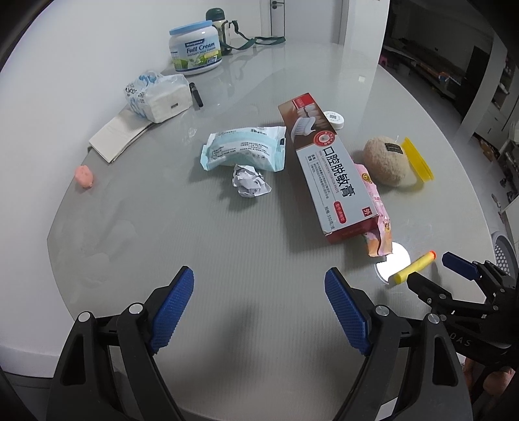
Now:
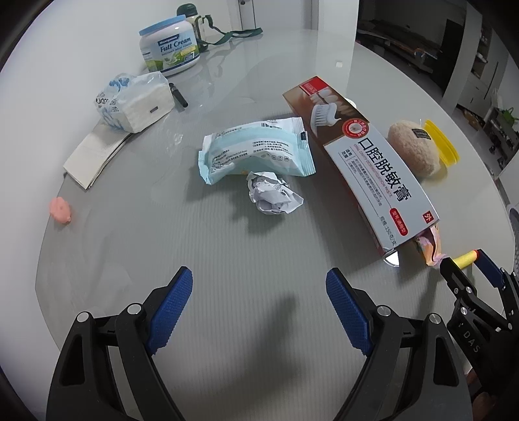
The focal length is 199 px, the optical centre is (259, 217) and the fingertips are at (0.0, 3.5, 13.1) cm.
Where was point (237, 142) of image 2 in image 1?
[230, 141]
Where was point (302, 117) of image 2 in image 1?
[287, 127]
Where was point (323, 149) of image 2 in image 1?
[295, 153]
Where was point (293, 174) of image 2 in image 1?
[267, 169]
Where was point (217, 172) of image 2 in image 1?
[212, 162]
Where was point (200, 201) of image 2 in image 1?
[198, 183]
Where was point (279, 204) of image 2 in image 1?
[252, 190]
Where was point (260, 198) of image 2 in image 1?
[240, 184]
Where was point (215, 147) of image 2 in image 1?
[215, 143]
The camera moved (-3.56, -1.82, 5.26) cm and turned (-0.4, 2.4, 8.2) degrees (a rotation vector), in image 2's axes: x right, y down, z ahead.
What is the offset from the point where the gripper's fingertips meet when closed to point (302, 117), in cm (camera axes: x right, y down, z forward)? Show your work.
In image 1: (287, 127)
Lens distortion: too large to triangulate
Depth by eye ≈ 18.4 cm
Right of the camera ≈ 4.4 cm
Down from the camera ≈ -10.3 cm
Offset = (right, down, depth) - fingertips = (4.4, -10.3, 18.4) - (0.0, 3.5, 13.1) = (4.4, -13.8, 5.3) cm
Between the fingers? no
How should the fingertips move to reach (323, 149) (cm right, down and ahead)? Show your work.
In image 1: (295, 153)
Lens distortion: small
With the camera's turn undone = (295, 153) rotated by (0.4, -2.4, -8.2) degrees = (277, 148)
Disparity in x = 277 - 323 = -46 px
Pixels from centre = 277 - 259 = 18 px
Depth = (focal length · move right - pixels from centre · move ahead) / disparity = (199 · (-3.56) - 18 · 5.26) / (-46) = (-708.44 - 94.68) / (-46) = -803.12 / (-46) = 17.5 cm
Right of the camera ≈ 6.0 cm
Down from the camera ≈ -6.4 cm
Offset = (right, down, depth) - fingertips = (6.0, -6.4, 17.5) - (0.0, 3.5, 13.1) = (6.0, -9.9, 4.4) cm
Between the fingers? no
